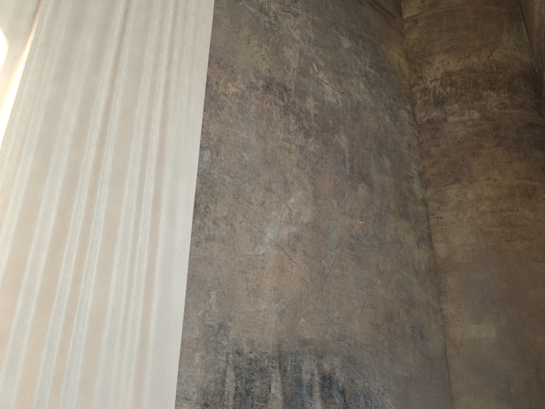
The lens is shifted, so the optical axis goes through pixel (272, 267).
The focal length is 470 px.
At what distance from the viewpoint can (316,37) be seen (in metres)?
6.84

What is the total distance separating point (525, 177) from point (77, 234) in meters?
6.40

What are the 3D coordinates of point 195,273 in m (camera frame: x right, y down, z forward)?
(-0.71, 0.05, 4.32)

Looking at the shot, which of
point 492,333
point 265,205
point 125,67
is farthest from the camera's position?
point 492,333

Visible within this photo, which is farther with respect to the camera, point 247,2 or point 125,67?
point 247,2

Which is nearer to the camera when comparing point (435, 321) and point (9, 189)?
point (9, 189)

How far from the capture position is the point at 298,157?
18.8ft

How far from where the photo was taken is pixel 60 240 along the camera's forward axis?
349cm

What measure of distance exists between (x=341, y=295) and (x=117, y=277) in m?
2.67

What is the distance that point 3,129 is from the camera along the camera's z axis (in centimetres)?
345

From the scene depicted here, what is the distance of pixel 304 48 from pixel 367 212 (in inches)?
98.0

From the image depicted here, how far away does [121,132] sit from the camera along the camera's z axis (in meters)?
4.16

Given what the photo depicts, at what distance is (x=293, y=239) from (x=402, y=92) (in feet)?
13.9

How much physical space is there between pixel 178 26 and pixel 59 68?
1.52 m

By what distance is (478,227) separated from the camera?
22.3ft

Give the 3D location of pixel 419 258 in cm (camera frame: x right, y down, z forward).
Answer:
(208, -14, 662)

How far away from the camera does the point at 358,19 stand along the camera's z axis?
25.5ft

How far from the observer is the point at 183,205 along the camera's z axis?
431 centimetres

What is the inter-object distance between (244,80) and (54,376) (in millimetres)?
3978

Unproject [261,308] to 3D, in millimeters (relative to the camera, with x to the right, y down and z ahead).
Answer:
(-109, 401, 4658)

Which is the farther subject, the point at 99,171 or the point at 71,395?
the point at 99,171

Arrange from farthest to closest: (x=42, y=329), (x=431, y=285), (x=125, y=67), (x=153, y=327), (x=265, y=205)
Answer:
(x=431, y=285)
(x=265, y=205)
(x=125, y=67)
(x=153, y=327)
(x=42, y=329)

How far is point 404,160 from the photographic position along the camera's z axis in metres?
7.22
